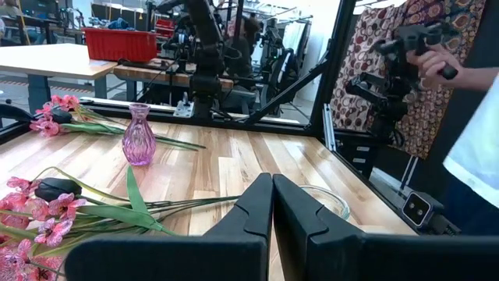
Prompt: If you removed whichever of the small pink vase located at x=139, y=136 or the dark bud located at x=57, y=188 is further right in the image, which would remain?
Response: the dark bud

Prompt: If fog creeps into the image from the top edge, which of the dark bud located at x=57, y=188 or the small pink vase located at x=139, y=136 is swallowed first?
Response: the small pink vase

Prompt: If I draw an arrow from the gripper to the dark bud located at x=57, y=188, does it point right or left?
Response: left

